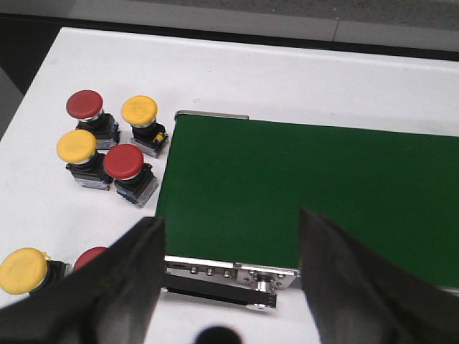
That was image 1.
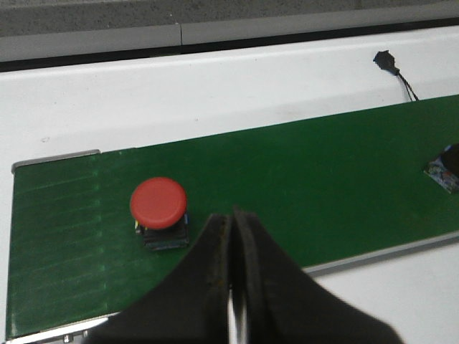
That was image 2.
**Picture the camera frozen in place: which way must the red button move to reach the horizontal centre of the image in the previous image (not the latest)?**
right

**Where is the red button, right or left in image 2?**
left

